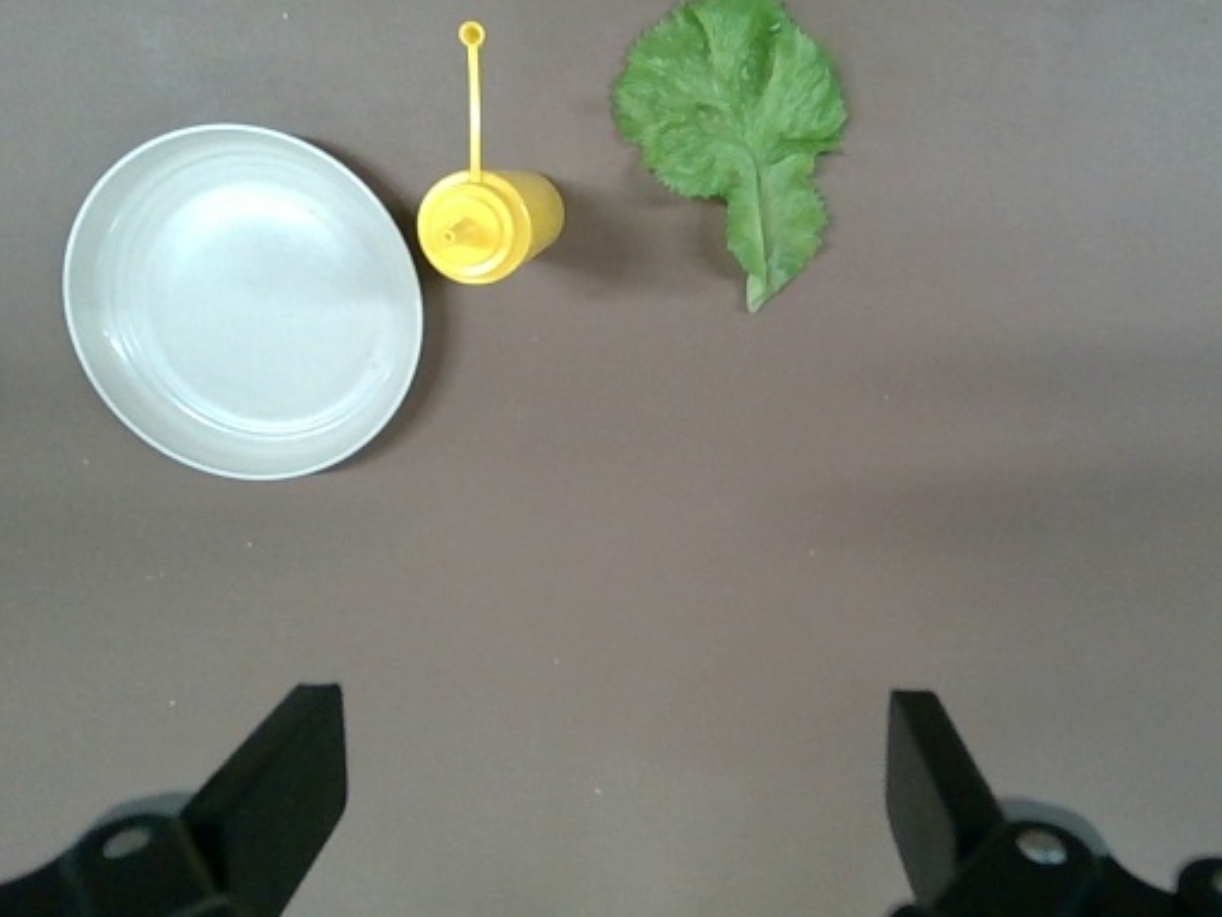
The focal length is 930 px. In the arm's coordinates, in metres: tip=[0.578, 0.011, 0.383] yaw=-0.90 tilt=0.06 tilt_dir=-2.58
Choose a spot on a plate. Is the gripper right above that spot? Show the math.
Plate: pixel (243, 298)
Spot straight below the gripper: (664, 357)
Error right in the image ~ -0.239 m
Error up in the image ~ 0.038 m
Image right, in the arm's axes = (cos(yaw), sin(yaw)) = (cos(-0.90), sin(-0.90)) = (0.622, -0.783)
Image up, in the arm's axes = (-sin(yaw), cos(yaw)) = (0.783, 0.622)
Move = error right * image right + error up * image up = -0.239 * (0.622, -0.783) + 0.038 * (0.783, 0.622) = (-0.119, 0.211) m
Target = tip + move = (0.578, 0.011) + (-0.119, 0.211) = (0.459, 0.222) m
Length of the move = sqrt((-0.119)**2 + 0.211**2) = 0.242 m
Lined up (within 0.02 m)? 0.242 >= 0.02, so no
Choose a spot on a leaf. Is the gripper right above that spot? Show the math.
Leaf: pixel (731, 104)
Spot straight below the gripper: (664, 357)
Error right in the image ~ 0.039 m
Error up in the image ~ 0.140 m
Image right, in the arm's axes = (cos(yaw), sin(yaw)) = (cos(-0.90), sin(-0.90)) = (0.622, -0.783)
Image up, in the arm's axes = (-sin(yaw), cos(yaw)) = (0.783, 0.622)
Move = error right * image right + error up * image up = 0.039 * (0.622, -0.783) + 0.140 * (0.783, 0.622) = (0.134, 0.057) m
Target = tip + move = (0.578, 0.011) + (0.134, 0.057) = (0.712, 0.068) m
Length of the move = sqrt(0.134**2 + 0.057**2) = 0.146 m
Lined up (within 0.02 m)? 0.146 >= 0.02, so no
